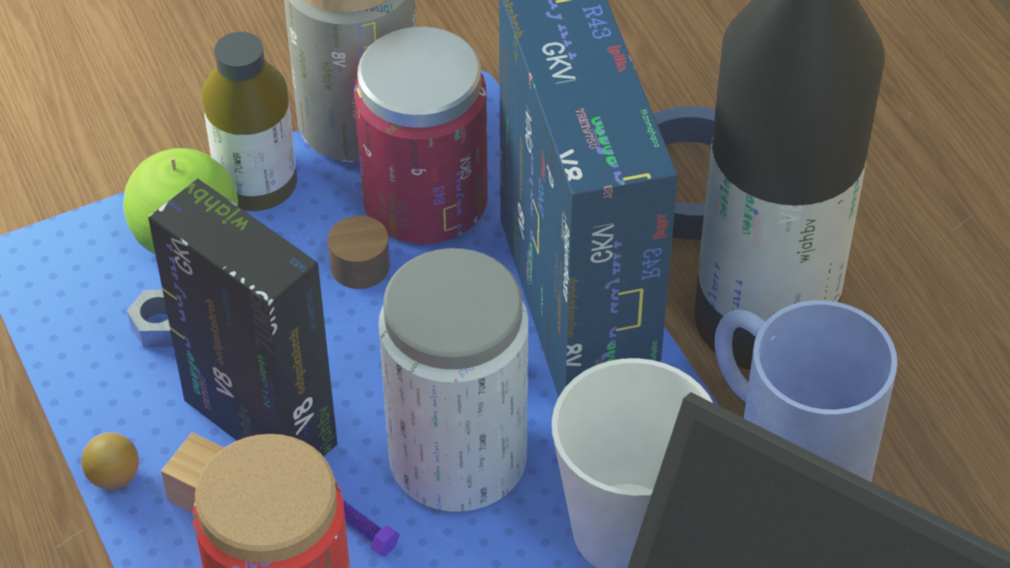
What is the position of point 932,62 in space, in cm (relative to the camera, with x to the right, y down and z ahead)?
(29.4, -15.3, 150.7)

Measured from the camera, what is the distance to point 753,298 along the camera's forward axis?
1.29 meters

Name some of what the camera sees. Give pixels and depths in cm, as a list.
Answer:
- nut (144, 311): 135.9 cm

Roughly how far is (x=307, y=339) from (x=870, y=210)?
16.31 inches

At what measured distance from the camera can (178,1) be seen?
1547mm

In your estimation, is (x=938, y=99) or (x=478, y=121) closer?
(x=478, y=121)

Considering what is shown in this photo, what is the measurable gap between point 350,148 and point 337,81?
2.45 inches

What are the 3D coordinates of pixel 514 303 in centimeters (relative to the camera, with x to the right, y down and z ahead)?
(0.5, 1.1, 117.9)

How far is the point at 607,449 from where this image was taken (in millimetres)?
1259

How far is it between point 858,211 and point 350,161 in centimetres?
33.3

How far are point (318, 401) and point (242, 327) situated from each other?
8.3cm

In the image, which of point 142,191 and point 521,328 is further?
point 142,191

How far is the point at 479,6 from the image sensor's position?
1.54 metres

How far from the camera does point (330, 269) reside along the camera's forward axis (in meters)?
1.39

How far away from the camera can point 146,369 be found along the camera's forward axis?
1342mm

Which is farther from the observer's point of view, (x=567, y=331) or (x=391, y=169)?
(x=391, y=169)

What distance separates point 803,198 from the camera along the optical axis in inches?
47.84

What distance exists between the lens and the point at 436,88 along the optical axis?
132.0cm
